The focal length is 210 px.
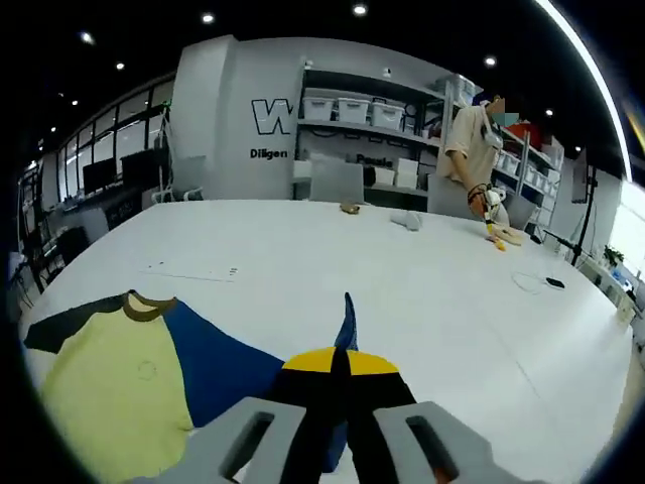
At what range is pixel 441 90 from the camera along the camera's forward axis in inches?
68.23

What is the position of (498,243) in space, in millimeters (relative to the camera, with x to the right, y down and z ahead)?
(692, -35, 698)

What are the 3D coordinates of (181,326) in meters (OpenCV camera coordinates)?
(-0.227, 0.111, 0.245)

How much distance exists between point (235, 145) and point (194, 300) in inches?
96.13

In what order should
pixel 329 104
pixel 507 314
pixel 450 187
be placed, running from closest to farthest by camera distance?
pixel 507 314
pixel 450 187
pixel 329 104

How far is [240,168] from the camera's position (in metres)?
2.249

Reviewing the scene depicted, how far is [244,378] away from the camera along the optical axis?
203 mm

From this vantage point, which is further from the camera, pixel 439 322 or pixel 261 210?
pixel 261 210

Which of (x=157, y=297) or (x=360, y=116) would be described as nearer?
(x=157, y=297)

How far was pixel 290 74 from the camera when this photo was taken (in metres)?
1.819

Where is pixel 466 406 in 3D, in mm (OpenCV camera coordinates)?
(168, 196, 175)

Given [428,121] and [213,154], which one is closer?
[213,154]

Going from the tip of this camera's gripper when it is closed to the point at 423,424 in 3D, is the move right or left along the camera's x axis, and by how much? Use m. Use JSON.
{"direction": "right", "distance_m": 0.018}

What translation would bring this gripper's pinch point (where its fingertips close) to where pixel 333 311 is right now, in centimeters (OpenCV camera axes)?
(-1.2, 4.0, 20.8)

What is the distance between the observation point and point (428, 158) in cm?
240.2

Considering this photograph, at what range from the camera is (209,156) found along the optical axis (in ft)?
6.061

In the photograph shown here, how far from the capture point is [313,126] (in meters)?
1.900

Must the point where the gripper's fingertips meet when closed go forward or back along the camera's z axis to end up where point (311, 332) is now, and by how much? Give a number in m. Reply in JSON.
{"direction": "forward", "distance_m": 0.164}

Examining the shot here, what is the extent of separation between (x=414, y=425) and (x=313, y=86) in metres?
2.631

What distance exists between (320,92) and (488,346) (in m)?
2.621

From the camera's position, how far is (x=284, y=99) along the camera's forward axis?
1967mm

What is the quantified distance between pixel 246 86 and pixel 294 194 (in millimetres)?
1597

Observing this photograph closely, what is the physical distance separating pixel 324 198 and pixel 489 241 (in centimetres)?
130.5

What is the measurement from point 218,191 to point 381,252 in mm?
2398

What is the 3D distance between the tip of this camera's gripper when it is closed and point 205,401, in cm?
19.0

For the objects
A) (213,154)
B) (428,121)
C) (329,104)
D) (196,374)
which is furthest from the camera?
(428,121)

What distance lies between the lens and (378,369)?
0.085m
